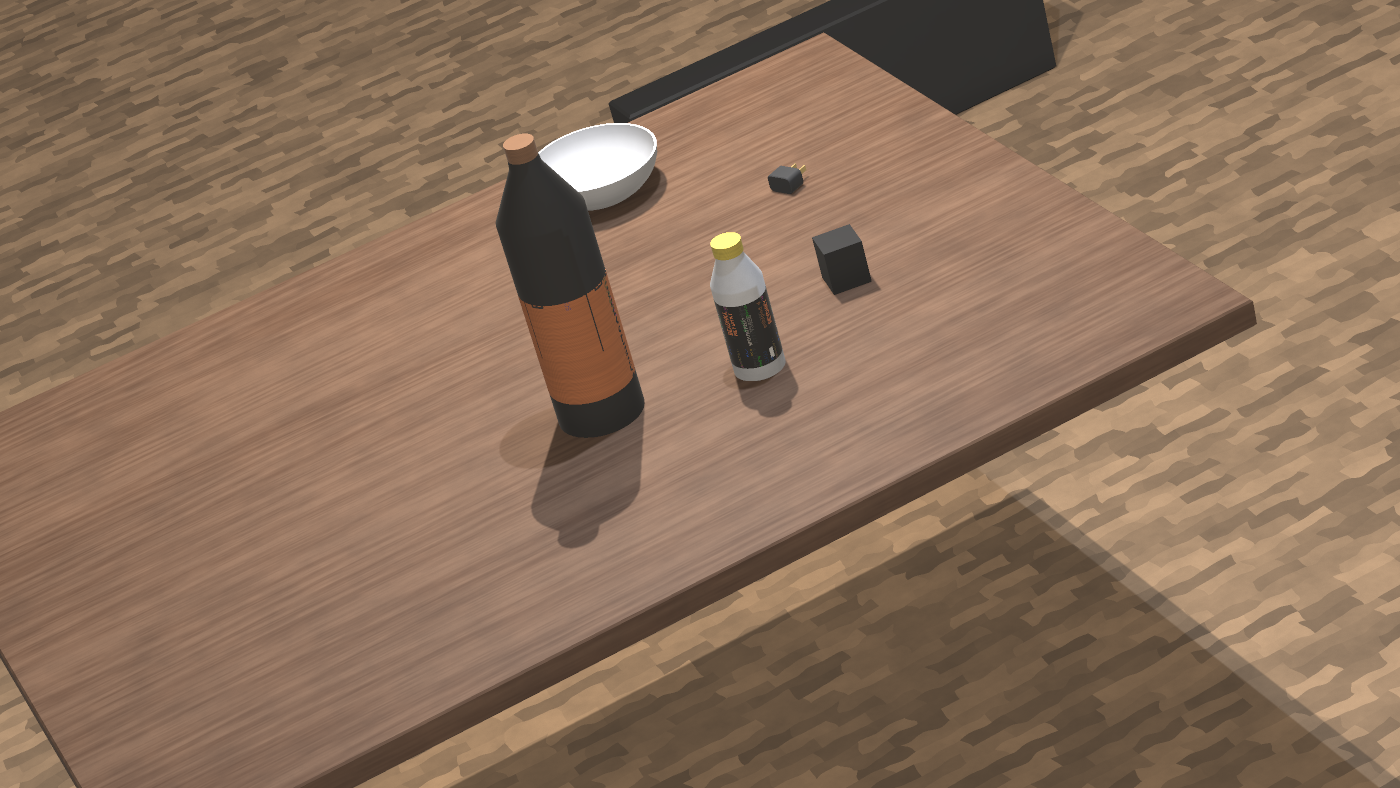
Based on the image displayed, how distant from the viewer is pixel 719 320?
10.168 ft

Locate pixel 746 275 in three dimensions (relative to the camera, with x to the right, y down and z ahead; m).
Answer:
(0.045, -0.114, 3.058)

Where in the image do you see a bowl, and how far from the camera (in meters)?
(604, 161), 3.545 meters

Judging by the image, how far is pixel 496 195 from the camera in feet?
11.70

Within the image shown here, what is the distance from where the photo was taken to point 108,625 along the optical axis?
3026 mm

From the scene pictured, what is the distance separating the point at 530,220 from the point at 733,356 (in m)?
0.27

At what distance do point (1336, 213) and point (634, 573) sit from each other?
1921 millimetres

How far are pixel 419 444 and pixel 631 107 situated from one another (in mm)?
1672

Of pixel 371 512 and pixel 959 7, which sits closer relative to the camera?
pixel 371 512

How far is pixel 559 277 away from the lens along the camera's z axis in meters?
3.00

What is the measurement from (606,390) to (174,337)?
0.63 m

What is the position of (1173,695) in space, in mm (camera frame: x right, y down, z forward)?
(555, 353, 3710)

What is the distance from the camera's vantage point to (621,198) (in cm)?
345.1

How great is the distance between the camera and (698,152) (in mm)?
3536

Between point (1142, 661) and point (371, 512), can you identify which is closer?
point (371, 512)

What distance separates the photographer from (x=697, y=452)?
119.35 inches

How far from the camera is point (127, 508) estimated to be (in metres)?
3.20

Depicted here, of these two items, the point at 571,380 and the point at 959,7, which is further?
the point at 959,7
